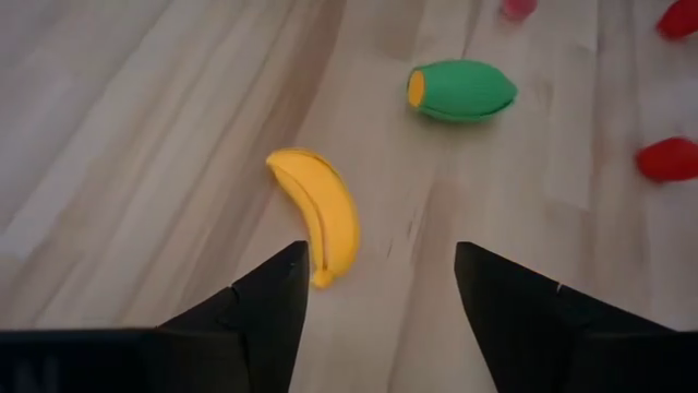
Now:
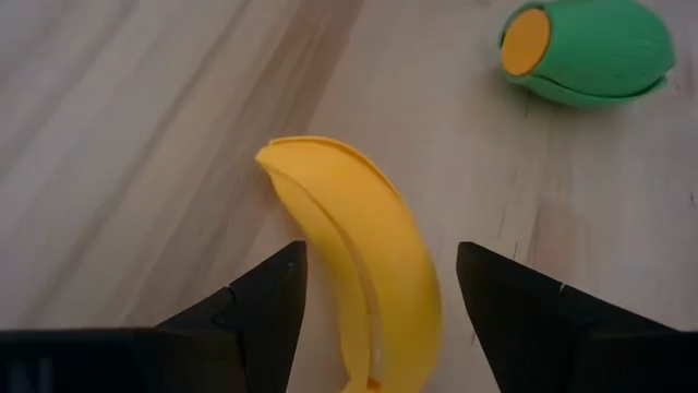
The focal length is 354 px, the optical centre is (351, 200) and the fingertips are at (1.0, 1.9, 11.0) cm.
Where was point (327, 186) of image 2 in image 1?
[307, 179]
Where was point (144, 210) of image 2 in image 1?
[205, 199]
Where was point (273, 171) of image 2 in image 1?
[277, 168]
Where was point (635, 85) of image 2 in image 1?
[488, 109]
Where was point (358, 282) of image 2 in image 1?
[319, 227]
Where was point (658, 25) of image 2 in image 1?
[497, 74]
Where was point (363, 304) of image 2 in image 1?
[321, 238]
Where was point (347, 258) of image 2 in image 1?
[313, 215]
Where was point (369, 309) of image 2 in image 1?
[323, 241]
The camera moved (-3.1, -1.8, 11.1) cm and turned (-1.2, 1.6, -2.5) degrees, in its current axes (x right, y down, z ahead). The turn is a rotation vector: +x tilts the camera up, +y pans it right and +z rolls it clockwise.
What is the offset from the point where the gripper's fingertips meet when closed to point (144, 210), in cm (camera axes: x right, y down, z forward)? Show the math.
Match in image 1: (205, 199)
Lens distortion: small
Without the rotation = (205, 199) rotated by (1.2, -1.6, 2.5) degrees = (194, 185)
Parallax in x = 194 − 144 = 50 px
Pixels from centre = 194 − 351 = -157 px
Depth = (focal length × move right − pixels from centre × move ahead) / parallax = (354 × (-3.1) − (-157) × 11.1) / 50 = (-1097.4 − (-1742.7)) / 50 = 645.3 / 50 = 12.9 cm
Right of the camera = (x − centre x) × depth / focal length = (144 − 351) × 12.9 / 354 = -7.5 cm
Down from the camera = (y − centre y) × depth / focal length = (210 − 200) × 12.9 / 354 = 0.4 cm
From the fingertips = (right, down, depth) − fingertips = (-7.5, 0.4, 12.9) − (1.0, 1.9, 11.0) = (-8.5, -1.5, 1.9) cm
Between the fingers? no
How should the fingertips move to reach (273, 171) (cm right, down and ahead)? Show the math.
Match in image 1: (277, 168)
Lens distortion: small
Without the rotation = (277, 168) rotated by (1.2, -1.6, 2.5) degrees = (268, 157)
Parallax in y = 157 − 171 = -14 px
Pixels from centre = 157 − 200 = -43 px
Depth = (focal length × move down − pixels from centre × move ahead) / parallax = (354 × (-1.8) − (-43) × 11.1) / (-14) = (-637.2 − (-477.3)) / (-14) = -159.9 / (-14) = 11.4 cm
Right of the camera = (x − centre x) × depth / focal length = (273 − 351) × 11.4 / 354 = -2.5 cm
Down from the camera = (y − centre y) × depth / focal length = (171 − 200) × 11.4 / 354 = -0.9 cm
From the fingertips = (right, down, depth) − fingertips = (-2.5, -0.9, 11.4) − (1.0, 1.9, 11.0) = (-3.5, -2.8, 0.4) cm
Between the fingers? no
